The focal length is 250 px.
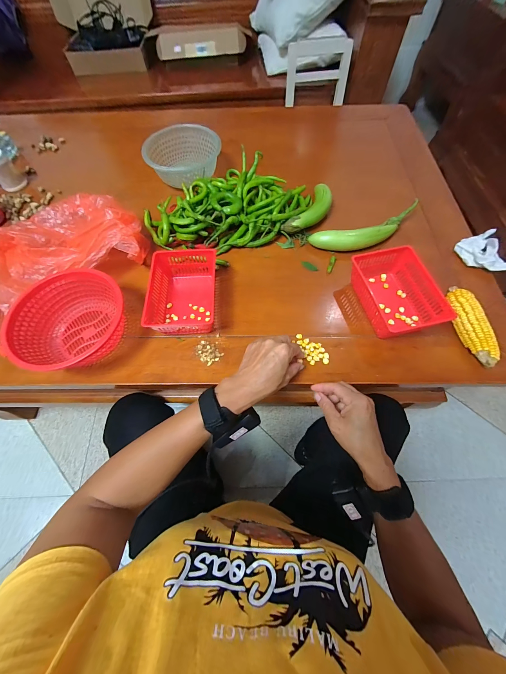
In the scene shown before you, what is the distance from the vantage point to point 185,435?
12.03 inches

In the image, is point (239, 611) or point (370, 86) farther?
point (370, 86)

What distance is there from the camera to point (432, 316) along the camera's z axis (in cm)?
42.5

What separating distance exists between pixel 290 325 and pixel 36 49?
6.585ft

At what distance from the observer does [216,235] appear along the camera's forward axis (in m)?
0.516

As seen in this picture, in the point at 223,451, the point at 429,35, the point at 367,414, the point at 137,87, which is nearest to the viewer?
the point at 367,414

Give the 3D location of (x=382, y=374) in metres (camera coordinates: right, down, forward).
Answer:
(0.214, 0.062, 0.419)

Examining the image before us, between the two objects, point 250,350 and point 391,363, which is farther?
point 391,363

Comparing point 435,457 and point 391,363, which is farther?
point 435,457

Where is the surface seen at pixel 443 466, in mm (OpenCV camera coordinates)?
(629, 428, 834)

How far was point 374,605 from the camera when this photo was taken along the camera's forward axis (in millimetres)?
204

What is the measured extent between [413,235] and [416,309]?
0.213 meters

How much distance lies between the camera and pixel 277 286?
19.73 inches

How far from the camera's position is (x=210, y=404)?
0.305m

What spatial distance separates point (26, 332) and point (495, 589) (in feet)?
4.224

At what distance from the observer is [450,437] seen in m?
0.877

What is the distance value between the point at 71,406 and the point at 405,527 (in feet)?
3.388

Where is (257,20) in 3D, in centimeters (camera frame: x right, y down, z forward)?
(1.9, -149.6, 119.1)

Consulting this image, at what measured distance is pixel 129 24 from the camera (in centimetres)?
113.2

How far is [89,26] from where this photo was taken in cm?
115.1

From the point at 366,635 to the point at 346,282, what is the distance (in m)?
0.454

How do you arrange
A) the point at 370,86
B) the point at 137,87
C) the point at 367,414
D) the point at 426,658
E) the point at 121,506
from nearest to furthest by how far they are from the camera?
the point at 426,658 → the point at 121,506 → the point at 367,414 → the point at 370,86 → the point at 137,87

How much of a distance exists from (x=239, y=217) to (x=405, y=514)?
0.540 metres
